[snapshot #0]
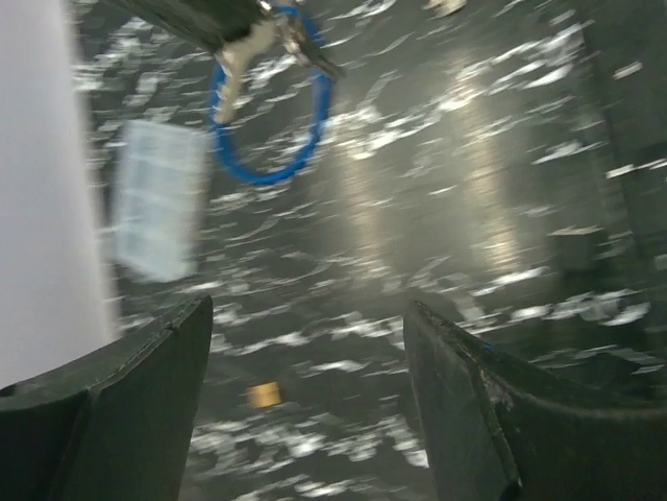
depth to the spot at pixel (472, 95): 42 centimeters.
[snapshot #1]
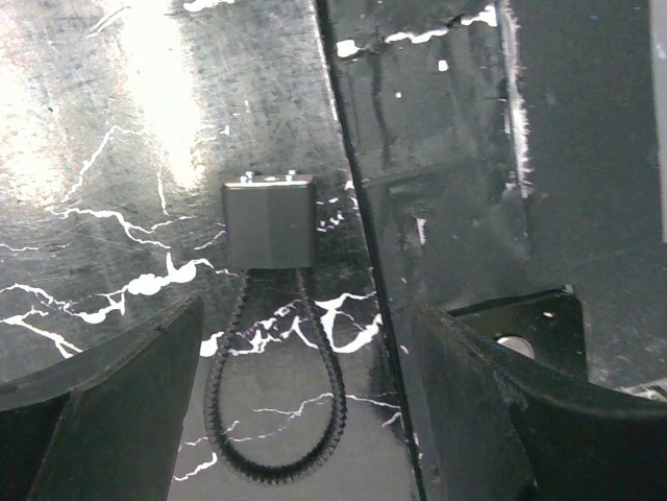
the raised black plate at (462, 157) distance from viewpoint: 18 centimeters.
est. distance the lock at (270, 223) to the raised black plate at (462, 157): 8 centimeters.
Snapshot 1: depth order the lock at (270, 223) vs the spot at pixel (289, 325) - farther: The spot at pixel (289, 325).
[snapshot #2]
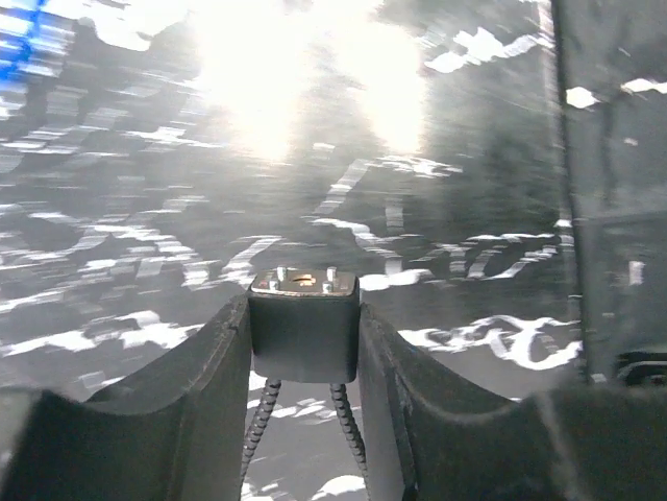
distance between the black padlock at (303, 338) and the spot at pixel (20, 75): 29 centimeters.
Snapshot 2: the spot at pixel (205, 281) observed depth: 28 centimeters.
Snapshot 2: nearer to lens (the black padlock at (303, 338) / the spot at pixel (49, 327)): The black padlock at (303, 338).
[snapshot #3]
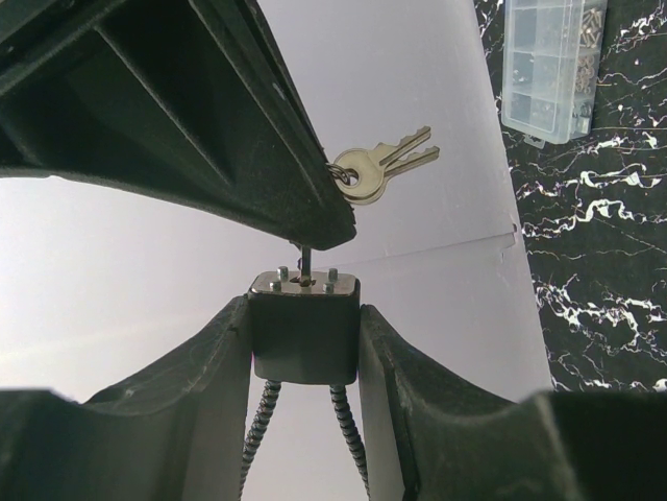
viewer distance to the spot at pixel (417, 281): 77 centimeters.
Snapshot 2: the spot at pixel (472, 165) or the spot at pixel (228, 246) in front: The spot at pixel (472, 165).
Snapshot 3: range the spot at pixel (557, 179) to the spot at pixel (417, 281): 26 centimeters.
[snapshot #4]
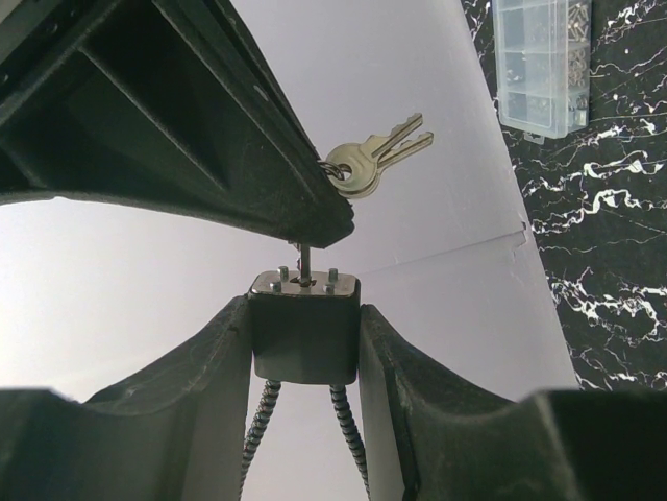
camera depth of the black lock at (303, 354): 13 centimeters.
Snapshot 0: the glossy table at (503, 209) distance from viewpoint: 41 centimeters.
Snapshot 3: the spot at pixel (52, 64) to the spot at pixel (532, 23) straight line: 61 centimeters.
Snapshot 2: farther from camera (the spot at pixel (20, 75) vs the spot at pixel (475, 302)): The spot at pixel (20, 75).
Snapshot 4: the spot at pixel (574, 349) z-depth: 74 centimeters.
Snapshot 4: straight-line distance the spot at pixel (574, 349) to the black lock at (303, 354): 73 centimeters.
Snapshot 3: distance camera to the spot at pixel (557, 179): 64 centimeters.
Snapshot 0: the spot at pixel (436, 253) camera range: 44 centimeters.
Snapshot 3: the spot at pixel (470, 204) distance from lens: 78 centimeters.
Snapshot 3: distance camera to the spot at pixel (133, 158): 12 centimeters.
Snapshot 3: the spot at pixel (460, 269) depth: 78 centimeters.
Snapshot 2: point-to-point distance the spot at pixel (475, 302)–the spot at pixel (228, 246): 14 centimeters.
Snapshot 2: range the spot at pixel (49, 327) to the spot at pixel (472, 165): 34 centimeters.
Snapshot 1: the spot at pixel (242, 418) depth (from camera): 20 centimeters.
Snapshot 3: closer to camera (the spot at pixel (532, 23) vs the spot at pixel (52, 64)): The spot at pixel (52, 64).
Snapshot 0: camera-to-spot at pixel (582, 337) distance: 38 centimeters.
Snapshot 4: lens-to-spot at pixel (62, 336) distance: 71 centimeters.
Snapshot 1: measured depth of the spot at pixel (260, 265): 16 centimeters.
